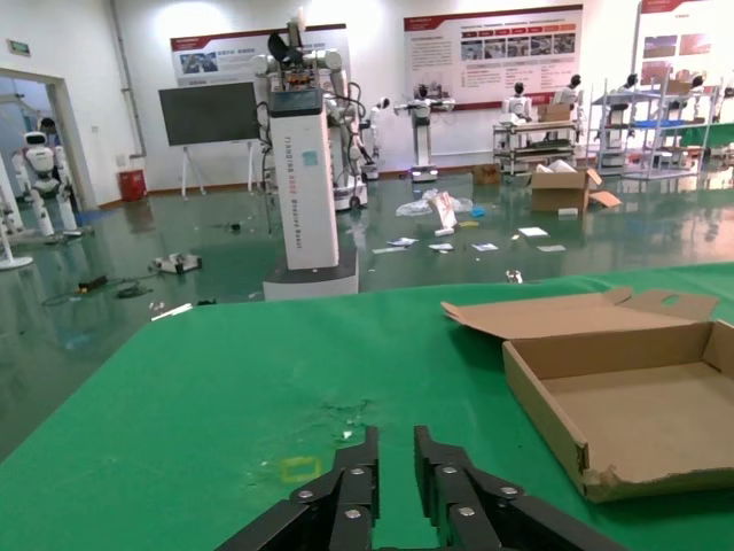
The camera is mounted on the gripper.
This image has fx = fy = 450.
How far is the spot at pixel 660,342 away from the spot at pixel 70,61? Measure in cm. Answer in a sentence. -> The estimated distance from the spot at pixel 70,61 to the spot at pixel 660,342 is 700.7 cm.
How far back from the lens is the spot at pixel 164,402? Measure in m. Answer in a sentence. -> From the viewpoint of this photo, the spot at pixel 164,402 is 0.544 m away.
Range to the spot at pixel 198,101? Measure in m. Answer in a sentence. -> Seen from the camera, the spot at pixel 198,101 lies at a depth of 6.085 m.
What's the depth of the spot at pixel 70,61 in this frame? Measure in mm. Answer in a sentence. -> The z-distance from the camera to the spot at pixel 70,61 is 5568 mm.
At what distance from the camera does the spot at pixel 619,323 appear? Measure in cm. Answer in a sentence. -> The estimated depth of the spot at pixel 619,323 from the camera is 57.4 cm.
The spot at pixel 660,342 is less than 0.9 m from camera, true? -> yes
